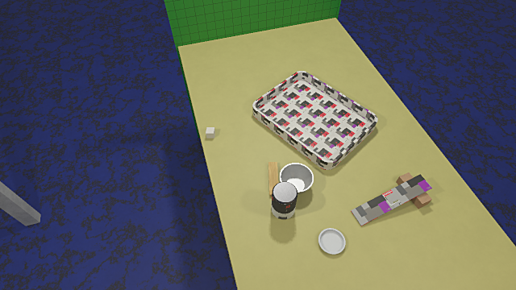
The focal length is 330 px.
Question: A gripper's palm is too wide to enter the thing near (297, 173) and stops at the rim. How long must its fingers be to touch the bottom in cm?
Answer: 4.9 centimetres

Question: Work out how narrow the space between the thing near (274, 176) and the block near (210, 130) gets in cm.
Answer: 22.6 centimetres

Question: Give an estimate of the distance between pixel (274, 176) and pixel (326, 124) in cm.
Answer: 30.4 centimetres

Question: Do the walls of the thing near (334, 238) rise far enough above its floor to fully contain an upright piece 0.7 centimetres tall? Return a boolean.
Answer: true

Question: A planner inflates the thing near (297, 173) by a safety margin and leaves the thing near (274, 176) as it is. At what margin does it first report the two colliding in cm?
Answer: 1.3 centimetres

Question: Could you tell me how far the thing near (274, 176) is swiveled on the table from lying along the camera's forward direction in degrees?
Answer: 0°

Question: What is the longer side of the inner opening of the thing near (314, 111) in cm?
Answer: 36.9 centimetres

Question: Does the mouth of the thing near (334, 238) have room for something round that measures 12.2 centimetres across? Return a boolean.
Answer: false

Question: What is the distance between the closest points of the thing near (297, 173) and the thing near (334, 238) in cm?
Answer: 12.5 centimetres

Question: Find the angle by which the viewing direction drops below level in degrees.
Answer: 53°

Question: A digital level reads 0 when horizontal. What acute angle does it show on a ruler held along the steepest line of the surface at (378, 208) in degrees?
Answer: 10°

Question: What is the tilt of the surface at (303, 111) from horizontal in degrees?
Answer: 0°

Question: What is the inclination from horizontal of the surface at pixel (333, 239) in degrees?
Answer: 0°

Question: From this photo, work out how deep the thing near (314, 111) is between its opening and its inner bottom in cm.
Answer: 3.7 centimetres

